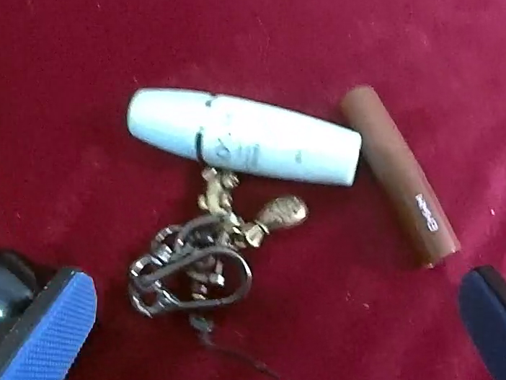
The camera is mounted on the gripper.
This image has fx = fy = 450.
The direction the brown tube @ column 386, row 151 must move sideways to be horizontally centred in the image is left.
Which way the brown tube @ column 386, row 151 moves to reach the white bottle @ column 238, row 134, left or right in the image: left.
